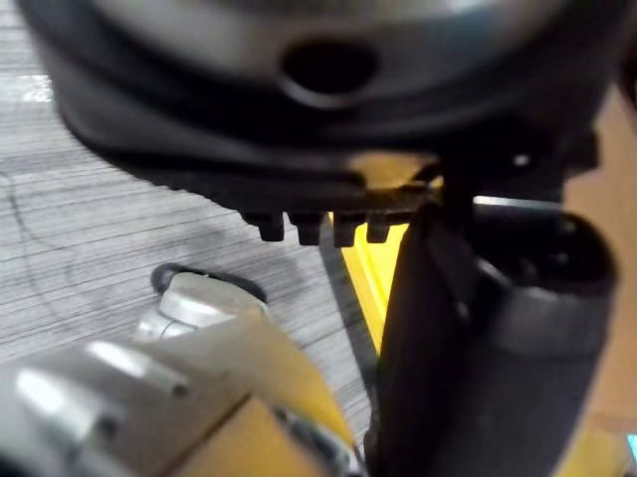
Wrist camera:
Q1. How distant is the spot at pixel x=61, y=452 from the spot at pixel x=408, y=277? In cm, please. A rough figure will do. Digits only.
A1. 9

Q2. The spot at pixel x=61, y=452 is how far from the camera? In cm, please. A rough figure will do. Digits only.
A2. 7

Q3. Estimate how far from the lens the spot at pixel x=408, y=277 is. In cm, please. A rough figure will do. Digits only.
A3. 6

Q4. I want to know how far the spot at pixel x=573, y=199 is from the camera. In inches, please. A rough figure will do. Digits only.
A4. 15

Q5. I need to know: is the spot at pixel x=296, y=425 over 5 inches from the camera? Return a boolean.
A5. False

